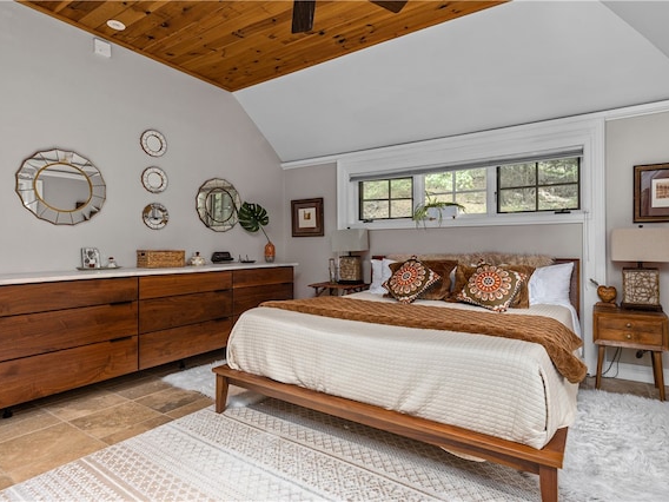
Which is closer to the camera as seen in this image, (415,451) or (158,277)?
(415,451)

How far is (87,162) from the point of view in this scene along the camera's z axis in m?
3.48

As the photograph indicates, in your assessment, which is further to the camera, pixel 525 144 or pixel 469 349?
pixel 525 144

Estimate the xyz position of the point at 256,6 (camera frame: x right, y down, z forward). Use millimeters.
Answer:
(-566, -1777, 3016)

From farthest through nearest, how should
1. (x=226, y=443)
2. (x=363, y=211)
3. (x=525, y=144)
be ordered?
1. (x=363, y=211)
2. (x=525, y=144)
3. (x=226, y=443)

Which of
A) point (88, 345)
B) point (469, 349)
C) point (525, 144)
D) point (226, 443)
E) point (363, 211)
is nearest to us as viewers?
point (469, 349)

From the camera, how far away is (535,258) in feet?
11.6

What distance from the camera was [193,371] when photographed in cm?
364

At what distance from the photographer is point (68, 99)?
337cm

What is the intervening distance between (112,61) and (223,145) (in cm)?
127

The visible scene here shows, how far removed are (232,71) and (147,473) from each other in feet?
11.7

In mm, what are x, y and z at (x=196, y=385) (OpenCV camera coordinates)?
(-1078, 1054, 3262)

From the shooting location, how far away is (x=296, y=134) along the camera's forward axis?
15.8ft

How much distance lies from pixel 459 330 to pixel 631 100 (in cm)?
253

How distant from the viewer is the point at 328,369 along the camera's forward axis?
2.26 meters

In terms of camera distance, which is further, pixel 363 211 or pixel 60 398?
pixel 363 211

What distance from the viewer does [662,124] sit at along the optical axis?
3.08m

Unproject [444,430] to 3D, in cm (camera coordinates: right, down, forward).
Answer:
(50, 81, 184)

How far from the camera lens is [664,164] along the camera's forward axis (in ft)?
9.98

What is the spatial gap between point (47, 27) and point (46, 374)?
258 cm

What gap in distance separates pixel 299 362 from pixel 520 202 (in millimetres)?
2651

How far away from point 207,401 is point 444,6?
10.7 ft

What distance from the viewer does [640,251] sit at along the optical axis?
2884mm
